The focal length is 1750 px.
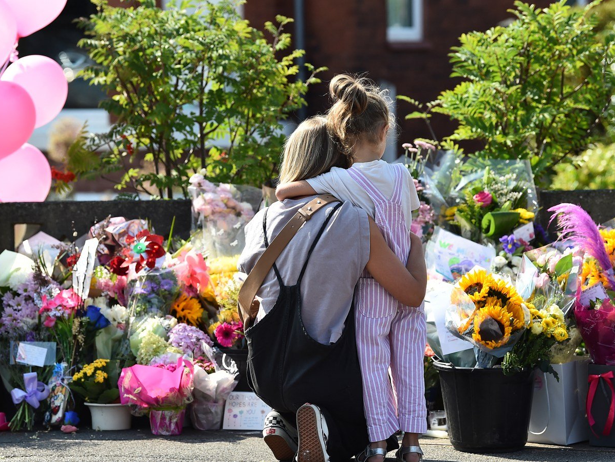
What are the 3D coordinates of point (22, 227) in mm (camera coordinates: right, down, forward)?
(-1915, -22, 11742)

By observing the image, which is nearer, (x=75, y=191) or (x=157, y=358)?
(x=157, y=358)

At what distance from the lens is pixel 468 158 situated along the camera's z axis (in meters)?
12.0

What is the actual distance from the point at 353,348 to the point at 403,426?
1.38 feet

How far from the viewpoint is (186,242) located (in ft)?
37.5

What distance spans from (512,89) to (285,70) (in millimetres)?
1784

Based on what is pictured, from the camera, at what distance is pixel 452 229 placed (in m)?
11.3

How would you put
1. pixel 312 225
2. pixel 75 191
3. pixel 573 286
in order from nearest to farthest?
1. pixel 312 225
2. pixel 573 286
3. pixel 75 191

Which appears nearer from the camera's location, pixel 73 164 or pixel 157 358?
pixel 157 358

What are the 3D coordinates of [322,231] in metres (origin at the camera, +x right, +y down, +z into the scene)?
(0.06, 0.00, 7.09)

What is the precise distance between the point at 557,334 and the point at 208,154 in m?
6.64

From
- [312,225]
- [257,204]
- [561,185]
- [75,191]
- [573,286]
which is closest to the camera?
[312,225]

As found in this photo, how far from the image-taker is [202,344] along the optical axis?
973 cm

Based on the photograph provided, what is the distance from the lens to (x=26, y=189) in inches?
530

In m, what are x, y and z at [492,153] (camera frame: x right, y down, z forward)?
(1.32, -0.55, 12.44)

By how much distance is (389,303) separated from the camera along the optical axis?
7356 millimetres

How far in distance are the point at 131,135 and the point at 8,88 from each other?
1127 millimetres

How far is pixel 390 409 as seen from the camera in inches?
287

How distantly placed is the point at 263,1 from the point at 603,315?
18.5m

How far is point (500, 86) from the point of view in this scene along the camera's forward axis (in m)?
12.3

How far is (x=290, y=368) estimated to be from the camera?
709 cm

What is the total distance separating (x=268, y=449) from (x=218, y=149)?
4580 millimetres
